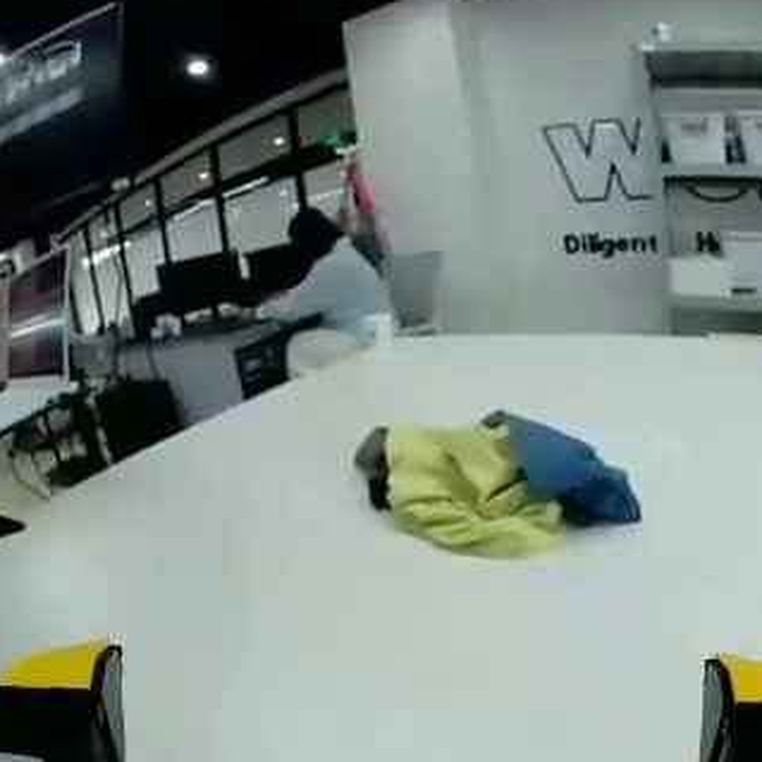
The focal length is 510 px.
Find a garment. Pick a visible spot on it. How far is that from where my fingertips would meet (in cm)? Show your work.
Where the fingertips would meet: pixel (445, 635), depth ≈ 12.8 cm
Garment: pixel (340, 290), depth ≈ 228.5 cm
Ahead = object depth - fingertip depth = 228.5 - 12.8 = 215.7 cm
Right of the fingertips ≈ -30.4 cm
Down from the fingertips ≈ -70.1 cm
Straight-line distance = √(ahead² + right² + down²) = √(215.7² + (-30.4)² + (-70.1)²) = 228.8 cm
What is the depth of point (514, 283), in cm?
274.6
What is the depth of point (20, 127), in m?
0.550
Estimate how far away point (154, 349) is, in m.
2.549
